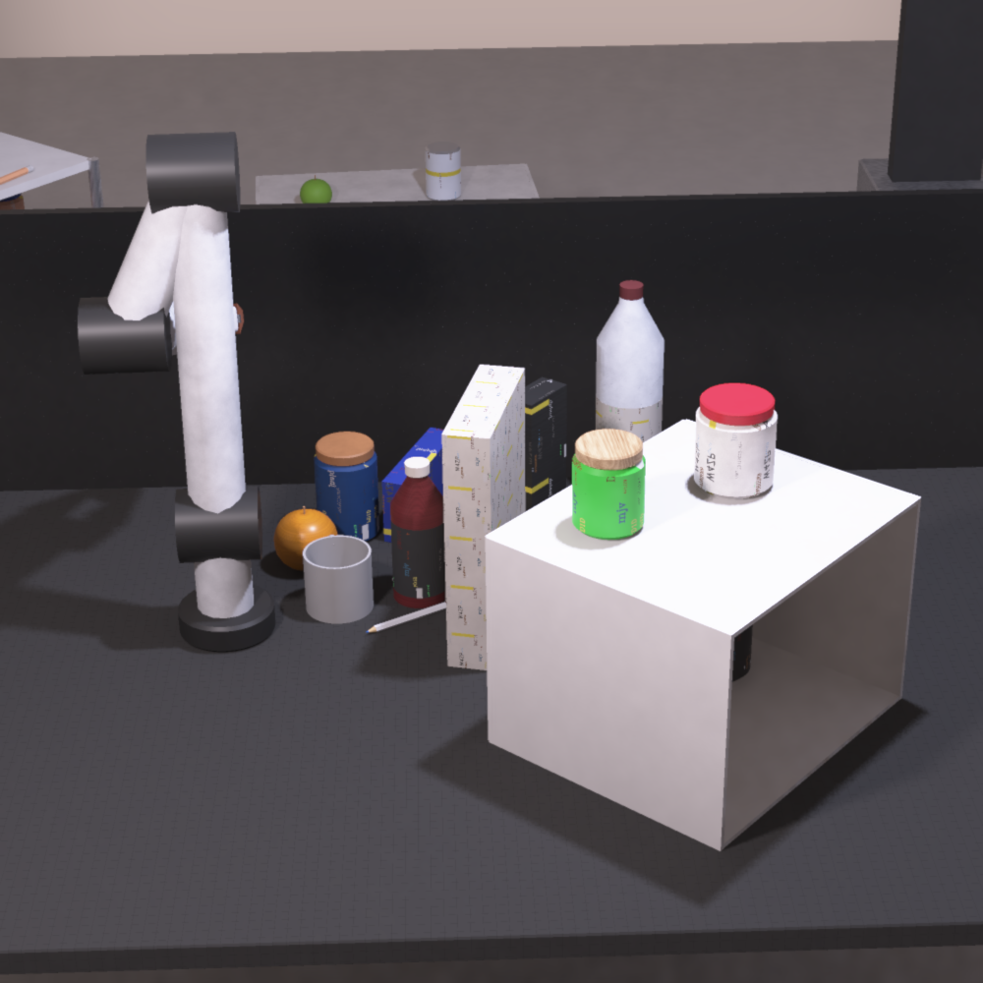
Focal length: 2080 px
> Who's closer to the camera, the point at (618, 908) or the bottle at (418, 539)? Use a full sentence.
Of the point at (618, 908) and the bottle at (418, 539), the shallower in depth is the point at (618, 908).
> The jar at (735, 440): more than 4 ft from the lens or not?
Yes
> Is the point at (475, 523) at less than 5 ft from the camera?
No
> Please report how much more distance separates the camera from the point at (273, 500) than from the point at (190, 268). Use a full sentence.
The depth of the point at (273, 500) minus the depth of the point at (190, 268) comes out to 1.7 ft.
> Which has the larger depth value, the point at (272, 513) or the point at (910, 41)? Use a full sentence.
When the point at (272, 513) and the point at (910, 41) are compared by camera distance, the farther is the point at (910, 41).
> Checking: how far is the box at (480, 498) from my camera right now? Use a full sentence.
The box at (480, 498) has a depth from the camera of 7.7 ft.
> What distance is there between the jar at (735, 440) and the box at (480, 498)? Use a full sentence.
Going straight from the jar at (735, 440) to the box at (480, 498) covers 1.0 ft.
